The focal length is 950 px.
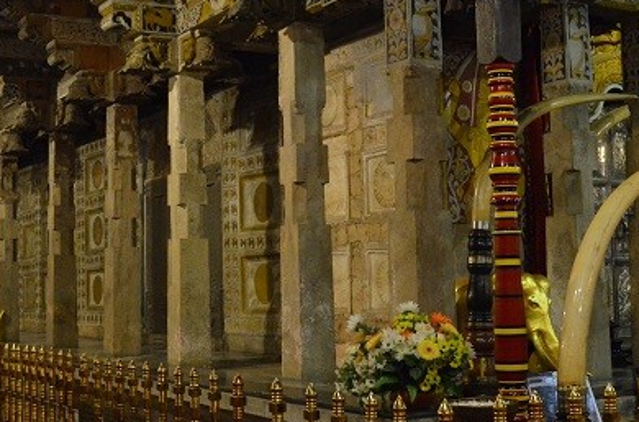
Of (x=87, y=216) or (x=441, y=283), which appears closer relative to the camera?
(x=441, y=283)

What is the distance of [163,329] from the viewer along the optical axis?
13.8 meters

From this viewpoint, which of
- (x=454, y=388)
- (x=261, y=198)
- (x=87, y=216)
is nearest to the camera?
(x=454, y=388)

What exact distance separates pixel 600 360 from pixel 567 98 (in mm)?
2203

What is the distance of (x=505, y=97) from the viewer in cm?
430

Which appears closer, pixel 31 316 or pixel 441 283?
pixel 441 283

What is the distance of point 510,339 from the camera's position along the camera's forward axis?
4205 mm

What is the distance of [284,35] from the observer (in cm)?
813

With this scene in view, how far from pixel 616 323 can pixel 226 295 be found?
461 centimetres

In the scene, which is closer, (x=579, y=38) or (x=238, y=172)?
(x=579, y=38)

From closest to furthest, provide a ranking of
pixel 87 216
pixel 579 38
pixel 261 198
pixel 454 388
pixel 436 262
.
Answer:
pixel 454 388, pixel 436 262, pixel 579 38, pixel 261 198, pixel 87 216

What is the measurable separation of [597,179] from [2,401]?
617 centimetres

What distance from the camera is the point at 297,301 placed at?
301 inches

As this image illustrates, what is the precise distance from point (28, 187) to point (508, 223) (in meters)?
16.8

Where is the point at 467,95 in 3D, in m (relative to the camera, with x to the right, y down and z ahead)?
(1.38, -1.08, 8.83)

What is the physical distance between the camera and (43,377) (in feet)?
20.1

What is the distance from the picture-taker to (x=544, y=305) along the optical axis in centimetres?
594

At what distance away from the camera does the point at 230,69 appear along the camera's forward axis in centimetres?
1007

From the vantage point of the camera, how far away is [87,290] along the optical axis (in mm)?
16369

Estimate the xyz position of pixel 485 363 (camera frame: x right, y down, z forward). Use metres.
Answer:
(0.89, 0.81, 5.08)

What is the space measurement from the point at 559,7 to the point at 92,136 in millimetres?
10459

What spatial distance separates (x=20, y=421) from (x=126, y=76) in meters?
5.30

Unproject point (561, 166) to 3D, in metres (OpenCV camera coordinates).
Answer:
(1.91, -0.36, 7.51)
